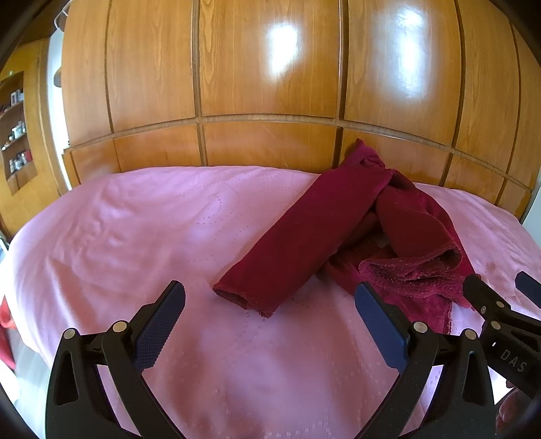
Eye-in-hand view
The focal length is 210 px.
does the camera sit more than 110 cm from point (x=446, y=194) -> no
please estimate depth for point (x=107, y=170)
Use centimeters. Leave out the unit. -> 64.3
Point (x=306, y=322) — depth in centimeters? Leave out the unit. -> 21.4
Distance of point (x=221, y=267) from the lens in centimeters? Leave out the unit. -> 28.1
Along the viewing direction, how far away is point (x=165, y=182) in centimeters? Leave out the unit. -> 51.0
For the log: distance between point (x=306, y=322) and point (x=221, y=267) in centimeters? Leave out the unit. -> 13.8
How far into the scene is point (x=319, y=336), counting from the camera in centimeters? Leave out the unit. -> 19.8
